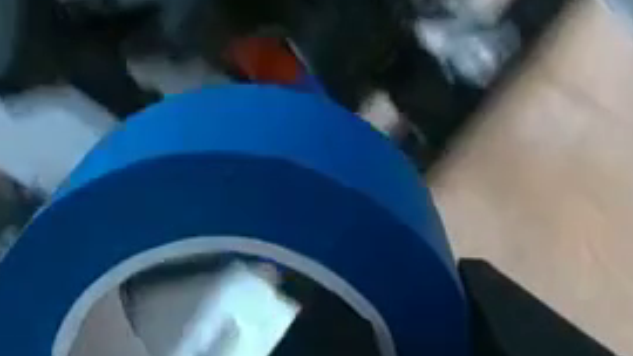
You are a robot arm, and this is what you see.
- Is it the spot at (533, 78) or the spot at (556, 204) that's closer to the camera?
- the spot at (556, 204)
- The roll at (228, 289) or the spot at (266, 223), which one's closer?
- the spot at (266, 223)
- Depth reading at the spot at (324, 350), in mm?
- approx. 77 millimeters
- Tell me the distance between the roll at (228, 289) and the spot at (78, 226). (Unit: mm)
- approx. 548 millimeters
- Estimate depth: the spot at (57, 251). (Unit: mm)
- approx. 83 millimeters
